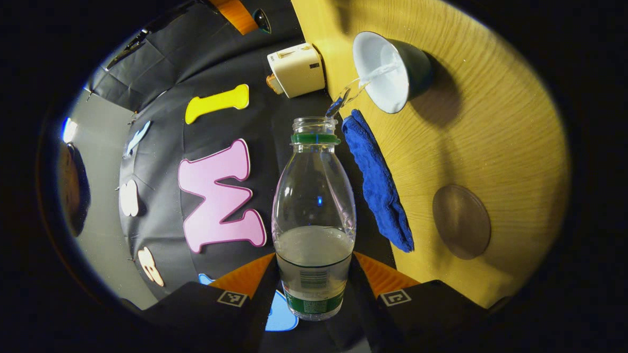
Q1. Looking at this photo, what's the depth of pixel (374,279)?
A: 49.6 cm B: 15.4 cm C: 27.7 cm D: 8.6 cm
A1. D

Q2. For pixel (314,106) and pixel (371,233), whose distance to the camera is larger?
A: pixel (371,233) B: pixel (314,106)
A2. B

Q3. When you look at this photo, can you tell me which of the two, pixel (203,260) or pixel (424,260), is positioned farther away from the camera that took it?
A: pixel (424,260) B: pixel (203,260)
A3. B

